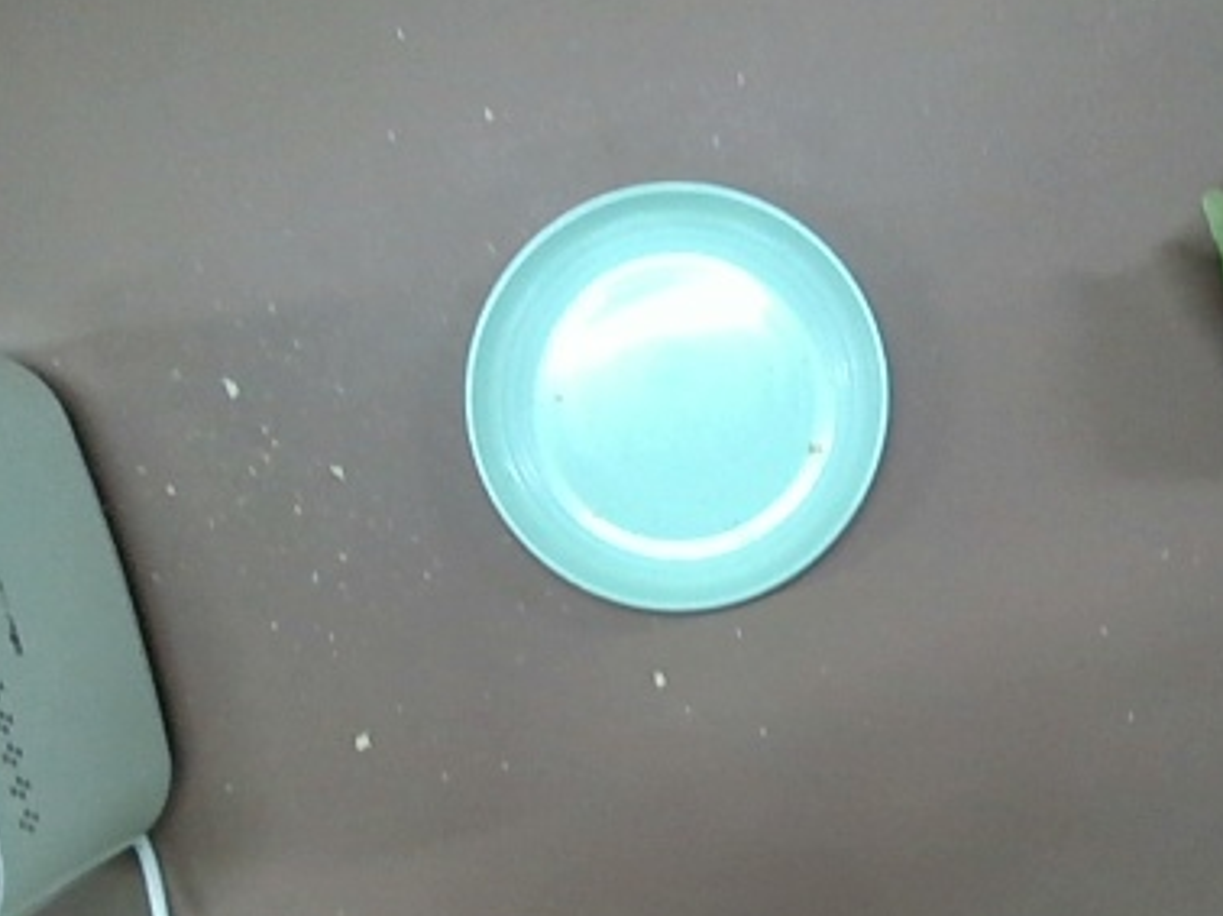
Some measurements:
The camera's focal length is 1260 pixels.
Looking at the picture, what's the actual width of the blue plate @ (677,380), in millimeters?
=> 199 millimetres.
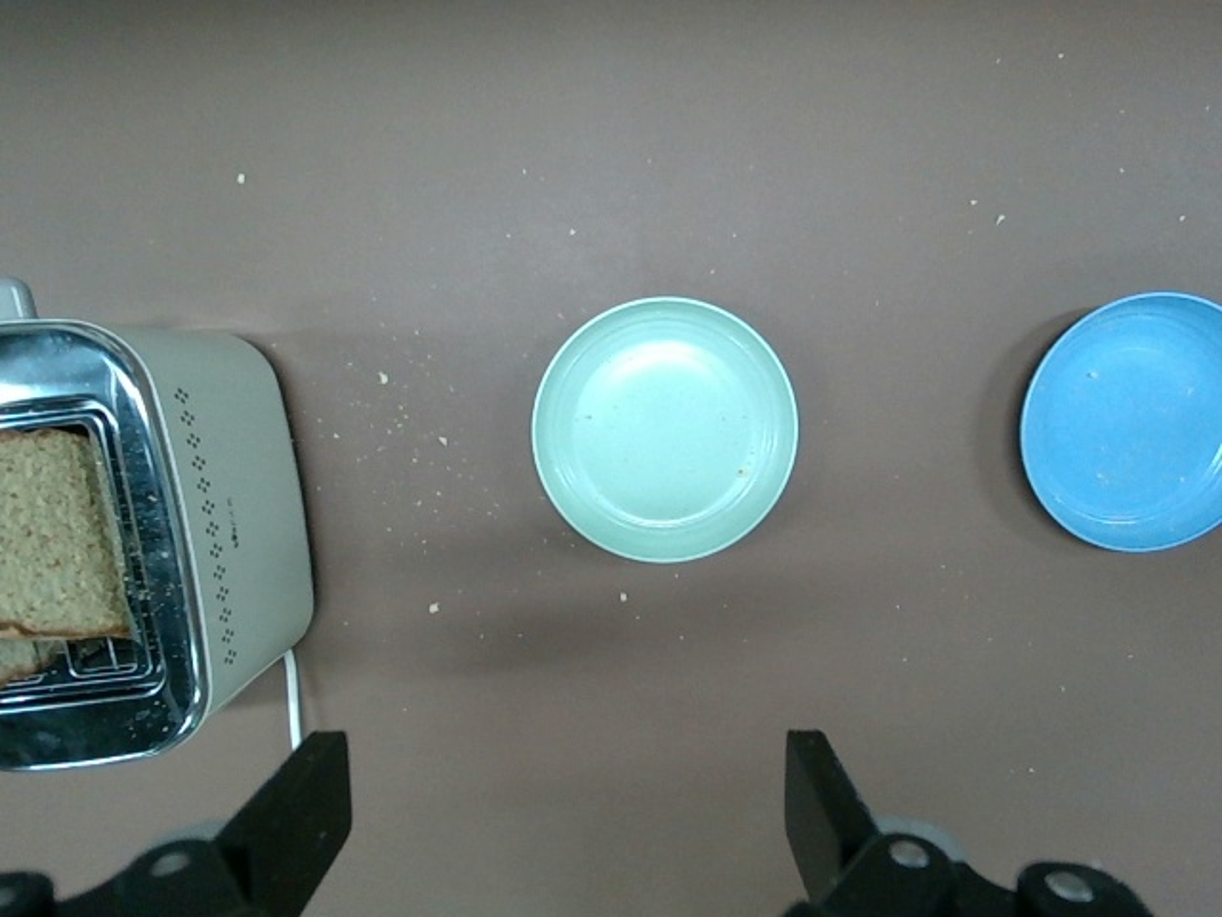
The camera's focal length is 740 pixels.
Looking at the picture, what's the actual width of the mint-green plate @ (663,430), in millimeters?
=> 198 millimetres.
